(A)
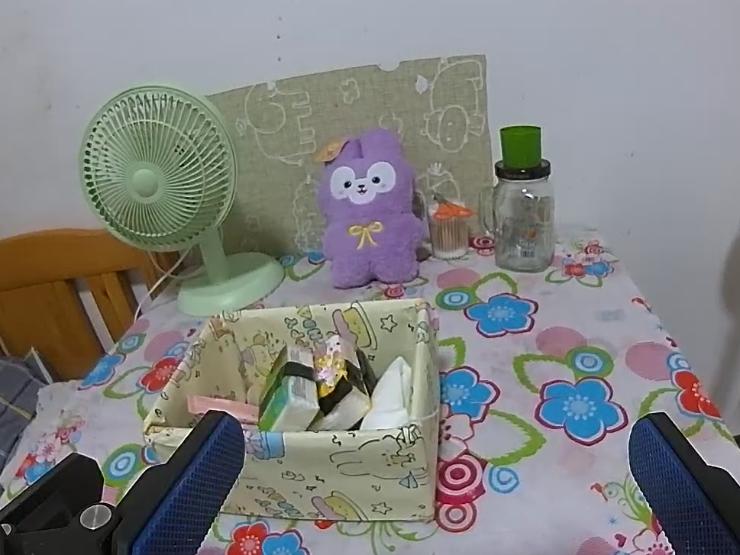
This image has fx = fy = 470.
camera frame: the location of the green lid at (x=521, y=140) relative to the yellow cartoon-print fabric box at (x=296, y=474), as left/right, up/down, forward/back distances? 7.7 inches to the right, 11.7 inches up and 10.7 inches forward
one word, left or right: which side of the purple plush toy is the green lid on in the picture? right
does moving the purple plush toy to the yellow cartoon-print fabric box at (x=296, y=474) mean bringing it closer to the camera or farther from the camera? closer
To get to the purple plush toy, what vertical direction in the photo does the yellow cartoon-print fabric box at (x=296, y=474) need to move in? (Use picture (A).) up
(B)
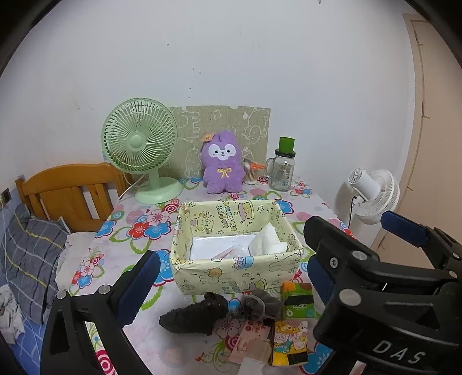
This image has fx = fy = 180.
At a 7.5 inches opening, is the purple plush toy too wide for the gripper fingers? no
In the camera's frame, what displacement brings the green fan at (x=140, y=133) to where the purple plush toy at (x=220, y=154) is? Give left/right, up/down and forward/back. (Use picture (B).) 7.4 inches to the right, 0.5 inches down and 7.8 inches forward
